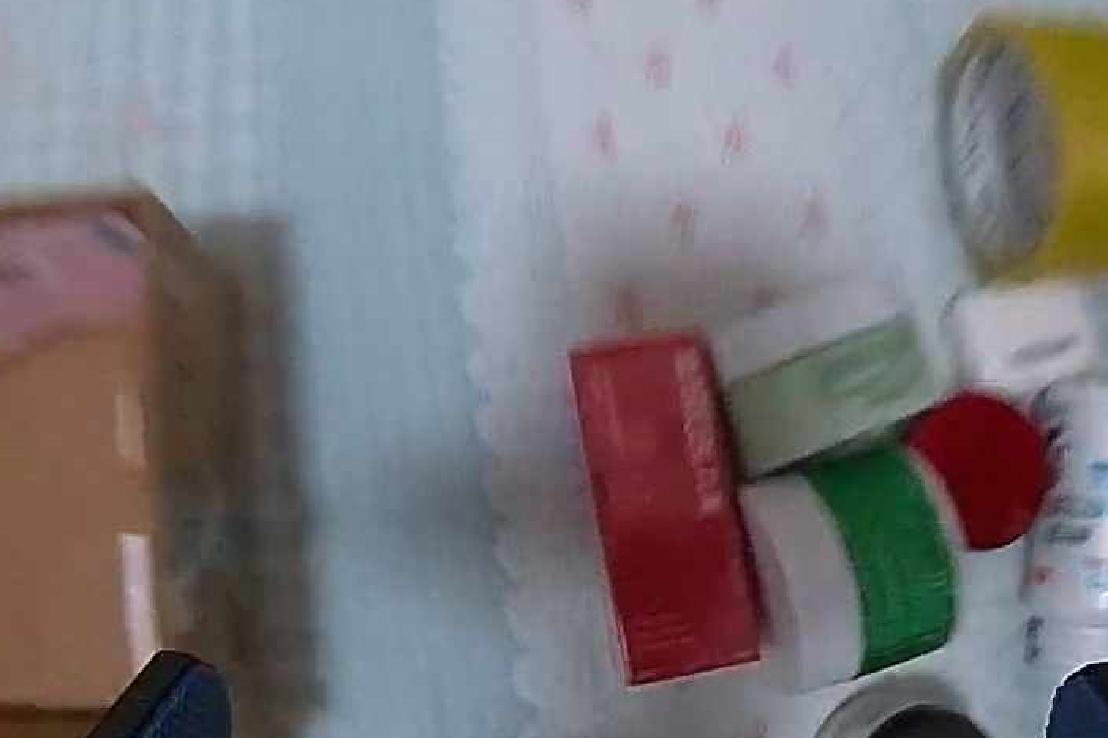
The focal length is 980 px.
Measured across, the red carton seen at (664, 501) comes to 4.2 cm.
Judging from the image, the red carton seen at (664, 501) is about 10.2 cm long.
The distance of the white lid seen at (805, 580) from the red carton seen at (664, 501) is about 4.8 cm.
